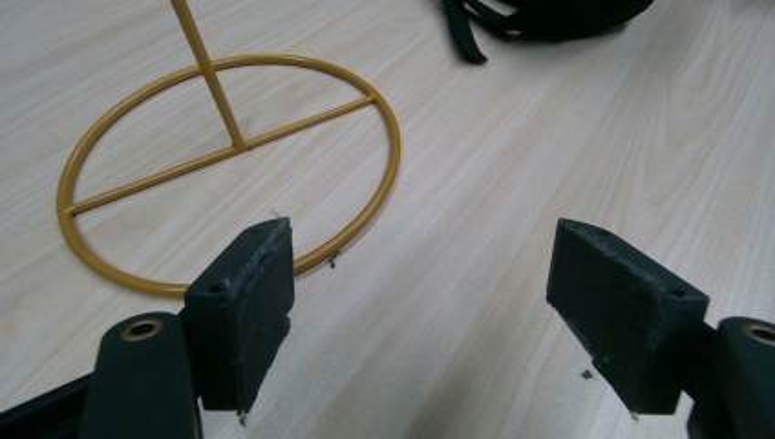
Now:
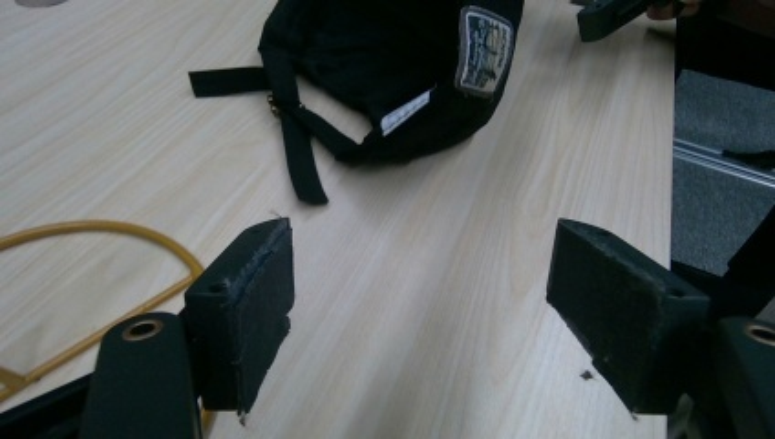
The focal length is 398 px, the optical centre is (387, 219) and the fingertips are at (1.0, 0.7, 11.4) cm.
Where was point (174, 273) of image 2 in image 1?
[352, 96]
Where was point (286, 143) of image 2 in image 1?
[447, 16]
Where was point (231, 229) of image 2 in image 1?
[399, 73]
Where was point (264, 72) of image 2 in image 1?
out of view
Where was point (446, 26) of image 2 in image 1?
out of view
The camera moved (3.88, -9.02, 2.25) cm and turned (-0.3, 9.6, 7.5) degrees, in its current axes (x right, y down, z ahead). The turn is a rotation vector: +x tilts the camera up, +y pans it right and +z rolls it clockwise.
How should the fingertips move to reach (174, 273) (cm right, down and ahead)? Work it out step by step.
Match in image 1: (352, 96)
Lens distortion: small
With the camera's turn undone = (352, 96) rotated by (0.3, -9.6, -7.5) degrees = (266, 100)
Shift in y = 100 − 273 = -173 px
Pixels from centre = 100 − 219 = -119 px
Depth = (focal length × move down − pixels from centre × move ahead) / shift = (398 × (-9.02) − (-119) × 2.25) / (-173) = (-3589.96 − (-267.75)) / (-173) = -3322.21 / (-173) = 19.2 cm
Right of the camera = (x − centre x) × depth / focal length = (174 − 387) × 19.2 / 398 = -10.3 cm
Down from the camera = (y − centre y) × depth / focal length = (273 − 219) × 19.2 / 398 = 2.6 cm
From the fingertips = (right, down, depth) − fingertips = (-10.3, 2.6, 19.2) − (1.0, 0.7, 11.4) = (-11.3, 1.9, 7.8) cm
Between the fingers? no
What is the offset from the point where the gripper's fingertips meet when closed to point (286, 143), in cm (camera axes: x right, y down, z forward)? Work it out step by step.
Match in image 1: (447, 16)
Lens distortion: small
With the camera's turn undone = (447, 16) rotated by (0.3, -9.6, -7.5) degrees = (353, 13)
Shift in y = 13 − 143 = -130 px
Pixels from centre = 13 − 219 = -206 px
Depth = (focal length × move down − pixels from centre × move ahead) / shift = (398 × (-9.02) − (-206) × 2.25) / (-130) = (-3589.96 − (-463.5)) / (-130) = -3126.46 / (-130) = 24.0 cm
Right of the camera = (x − centre x) × depth / focal length = (286 − 387) × 24.0 / 398 = -6.1 cm
Down from the camera = (y − centre y) × depth / focal length = (143 − 219) × 24.0 / 398 = -4.6 cm
From the fingertips = (right, down, depth) − fingertips = (-6.1, -4.6, 24.0) − (1.0, 0.7, 11.4) = (-7.1, -5.3, 12.6) cm
Between the fingers? no
